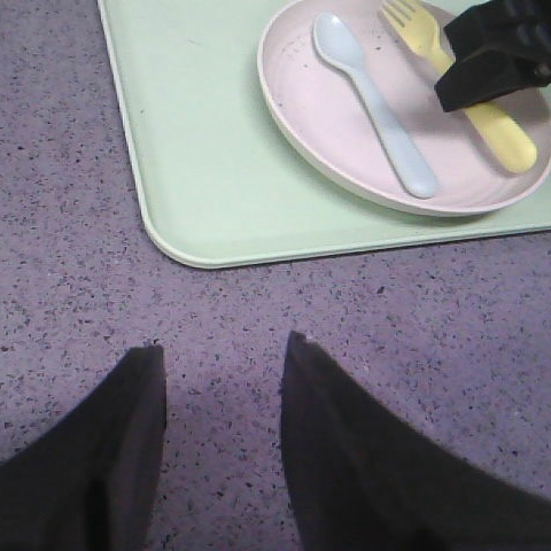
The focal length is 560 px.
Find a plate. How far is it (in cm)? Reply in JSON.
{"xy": [316, 108], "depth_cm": 37.2}
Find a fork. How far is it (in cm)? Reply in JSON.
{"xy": [418, 28], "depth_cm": 40.0}
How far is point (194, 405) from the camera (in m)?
0.256
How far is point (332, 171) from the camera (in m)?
0.313
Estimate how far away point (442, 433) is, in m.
0.272
